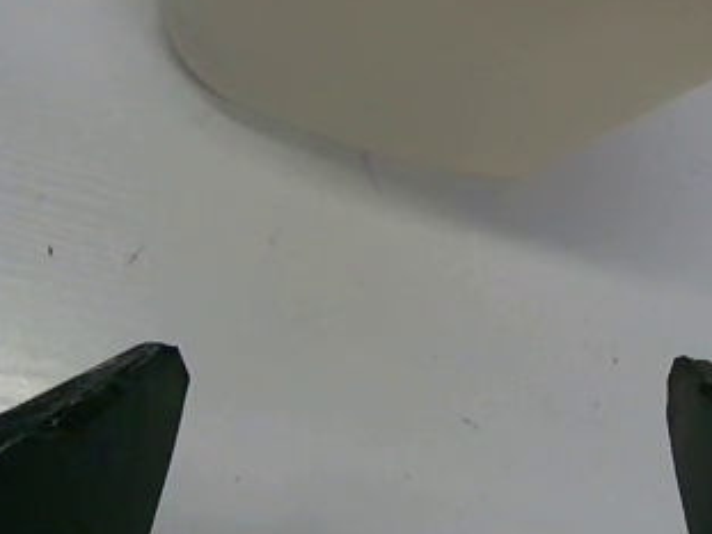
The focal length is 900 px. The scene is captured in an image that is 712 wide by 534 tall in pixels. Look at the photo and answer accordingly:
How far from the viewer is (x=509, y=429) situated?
0.362 m

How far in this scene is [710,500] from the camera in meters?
0.120

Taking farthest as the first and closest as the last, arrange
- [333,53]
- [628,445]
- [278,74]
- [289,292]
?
[628,445]
[289,292]
[278,74]
[333,53]

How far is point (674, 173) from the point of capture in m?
0.422

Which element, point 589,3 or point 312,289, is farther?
point 312,289

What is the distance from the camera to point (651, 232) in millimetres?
409

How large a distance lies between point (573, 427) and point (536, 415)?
18mm

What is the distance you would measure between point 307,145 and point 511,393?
5.11 inches

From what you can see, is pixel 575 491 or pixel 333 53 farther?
pixel 575 491

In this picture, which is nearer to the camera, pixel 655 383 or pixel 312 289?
pixel 312 289

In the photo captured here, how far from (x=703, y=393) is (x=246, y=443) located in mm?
225

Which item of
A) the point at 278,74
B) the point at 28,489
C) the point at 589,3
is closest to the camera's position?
the point at 28,489

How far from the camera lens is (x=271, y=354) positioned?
337mm

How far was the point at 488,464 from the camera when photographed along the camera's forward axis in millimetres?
355

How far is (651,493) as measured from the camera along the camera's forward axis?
37.8 centimetres

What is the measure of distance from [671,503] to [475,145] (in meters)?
0.181

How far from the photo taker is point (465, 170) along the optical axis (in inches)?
14.17

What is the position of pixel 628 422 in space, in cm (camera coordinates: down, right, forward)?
(6.8, 11.9, 38.2)

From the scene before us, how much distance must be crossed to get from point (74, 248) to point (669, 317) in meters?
0.255

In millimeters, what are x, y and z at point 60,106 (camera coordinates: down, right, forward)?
(-57, -104, 333)

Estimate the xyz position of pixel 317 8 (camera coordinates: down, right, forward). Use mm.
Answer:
(-76, -11, 268)

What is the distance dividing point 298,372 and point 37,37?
0.501ft

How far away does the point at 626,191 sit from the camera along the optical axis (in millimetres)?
410
